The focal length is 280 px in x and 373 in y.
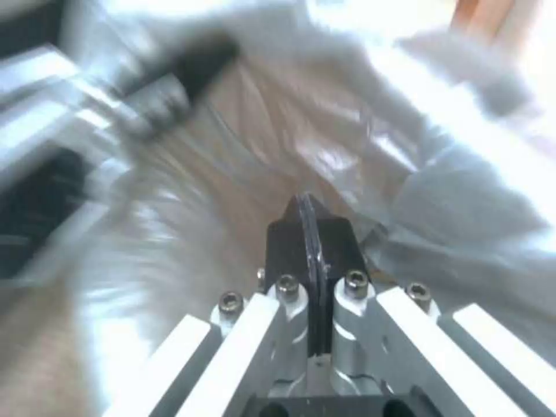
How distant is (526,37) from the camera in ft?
1.482

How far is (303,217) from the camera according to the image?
12.6 cm
